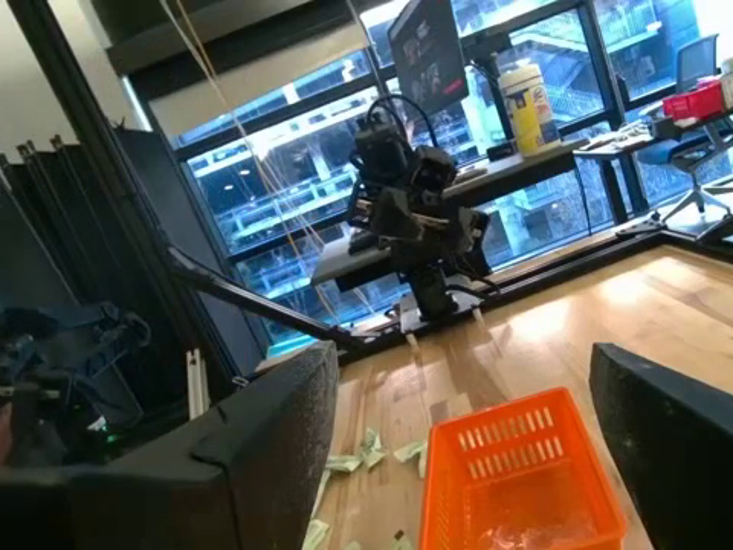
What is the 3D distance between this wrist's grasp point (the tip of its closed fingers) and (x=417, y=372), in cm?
55.4

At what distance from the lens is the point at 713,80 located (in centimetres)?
209.9

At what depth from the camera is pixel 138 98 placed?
264.3 cm

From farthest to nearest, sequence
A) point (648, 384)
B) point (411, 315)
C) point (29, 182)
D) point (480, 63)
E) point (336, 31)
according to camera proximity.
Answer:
1. point (336, 31)
2. point (29, 182)
3. point (480, 63)
4. point (411, 315)
5. point (648, 384)

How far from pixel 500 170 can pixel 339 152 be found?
187.5 cm

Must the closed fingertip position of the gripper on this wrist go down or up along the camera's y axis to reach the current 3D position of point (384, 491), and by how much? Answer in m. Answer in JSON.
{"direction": "down", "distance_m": 0.172}

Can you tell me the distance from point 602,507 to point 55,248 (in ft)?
6.594

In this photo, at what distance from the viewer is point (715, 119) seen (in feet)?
6.741

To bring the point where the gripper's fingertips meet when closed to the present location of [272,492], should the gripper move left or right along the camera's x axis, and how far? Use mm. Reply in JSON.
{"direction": "left", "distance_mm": 36}

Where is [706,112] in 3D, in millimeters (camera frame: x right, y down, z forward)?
(1556, -748, 2093)

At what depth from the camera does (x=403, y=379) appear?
0.645 m

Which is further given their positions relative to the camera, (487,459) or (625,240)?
(625,240)

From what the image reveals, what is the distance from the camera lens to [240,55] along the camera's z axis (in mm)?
2647

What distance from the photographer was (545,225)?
118.04 inches

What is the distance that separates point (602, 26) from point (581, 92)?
16.22 inches

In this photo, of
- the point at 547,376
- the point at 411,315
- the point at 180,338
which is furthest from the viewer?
the point at 411,315

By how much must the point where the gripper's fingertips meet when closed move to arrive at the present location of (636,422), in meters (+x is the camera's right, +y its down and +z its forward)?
(0.025, 0.007, -0.025)

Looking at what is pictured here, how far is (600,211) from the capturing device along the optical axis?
288.0cm

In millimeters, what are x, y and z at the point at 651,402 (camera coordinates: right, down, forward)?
(47, 21, 77)

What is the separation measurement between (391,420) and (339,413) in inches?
3.87

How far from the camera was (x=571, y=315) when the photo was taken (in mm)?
615

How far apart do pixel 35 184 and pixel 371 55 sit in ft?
5.542

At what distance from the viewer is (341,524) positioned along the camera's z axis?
1.364 ft

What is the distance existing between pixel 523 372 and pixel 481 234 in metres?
0.199

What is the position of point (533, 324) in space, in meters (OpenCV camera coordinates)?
(0.224, 0.066, 0.638)

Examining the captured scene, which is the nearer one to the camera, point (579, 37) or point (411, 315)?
point (411, 315)
